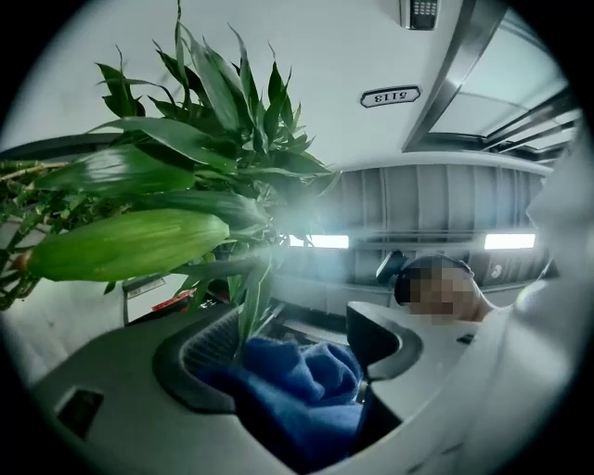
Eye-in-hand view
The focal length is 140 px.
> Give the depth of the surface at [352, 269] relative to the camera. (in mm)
2159 mm from the camera.
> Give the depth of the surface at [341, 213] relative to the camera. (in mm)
2073 mm from the camera.
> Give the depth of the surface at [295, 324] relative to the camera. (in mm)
2522 mm from the camera.
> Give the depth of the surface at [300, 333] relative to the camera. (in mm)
2314 mm from the camera.
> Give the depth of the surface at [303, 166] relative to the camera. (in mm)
319 mm from the camera.
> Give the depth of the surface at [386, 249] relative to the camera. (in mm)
1770 mm from the camera.
